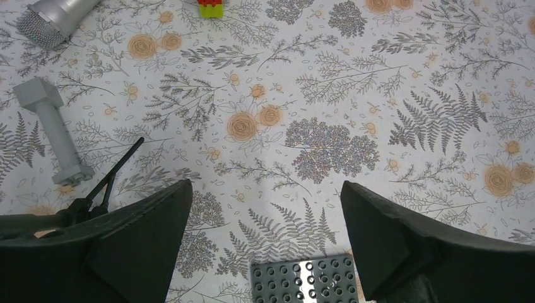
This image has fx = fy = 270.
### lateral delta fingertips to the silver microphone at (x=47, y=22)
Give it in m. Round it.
left by 0.27 metres

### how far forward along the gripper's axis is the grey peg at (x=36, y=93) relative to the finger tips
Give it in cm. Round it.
about 19 centimetres

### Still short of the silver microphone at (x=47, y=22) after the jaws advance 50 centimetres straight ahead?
no

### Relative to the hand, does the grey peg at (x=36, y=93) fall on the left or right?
left

